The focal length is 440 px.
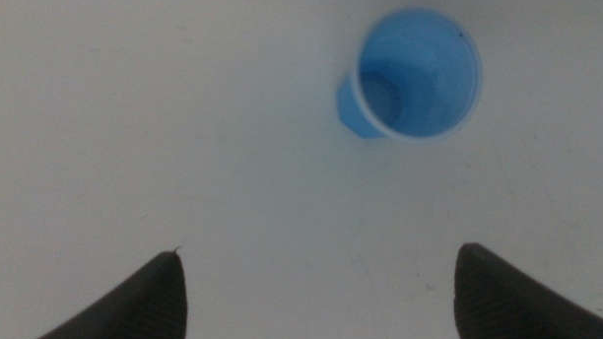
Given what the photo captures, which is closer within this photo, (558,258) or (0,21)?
(0,21)

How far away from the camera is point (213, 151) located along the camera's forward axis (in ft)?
0.938

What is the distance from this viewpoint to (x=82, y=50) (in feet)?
0.907

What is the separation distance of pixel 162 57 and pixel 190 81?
0.074ft

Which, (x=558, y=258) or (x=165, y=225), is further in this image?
(x=558, y=258)

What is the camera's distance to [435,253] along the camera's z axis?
307 millimetres

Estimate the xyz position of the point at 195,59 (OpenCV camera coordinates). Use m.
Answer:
(-0.068, -0.070, 0.287)

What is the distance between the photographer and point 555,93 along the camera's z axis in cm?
33.1

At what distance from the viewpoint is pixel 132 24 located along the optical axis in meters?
0.282

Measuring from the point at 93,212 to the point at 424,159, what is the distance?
0.217 metres

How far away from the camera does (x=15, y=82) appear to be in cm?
26.9

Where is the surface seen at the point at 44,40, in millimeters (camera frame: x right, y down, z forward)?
(-155, -78, 273)

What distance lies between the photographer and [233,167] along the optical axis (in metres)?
0.287

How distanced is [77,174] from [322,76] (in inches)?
6.52

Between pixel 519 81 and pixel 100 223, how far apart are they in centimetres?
30.2

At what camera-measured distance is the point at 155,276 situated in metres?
0.100

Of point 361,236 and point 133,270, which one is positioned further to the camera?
point 361,236

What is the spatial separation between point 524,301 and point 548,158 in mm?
280

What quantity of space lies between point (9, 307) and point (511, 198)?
1.083ft

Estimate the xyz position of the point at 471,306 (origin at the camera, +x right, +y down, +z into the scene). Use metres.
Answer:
(0.041, 0.033, 0.107)

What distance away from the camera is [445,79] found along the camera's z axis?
252mm
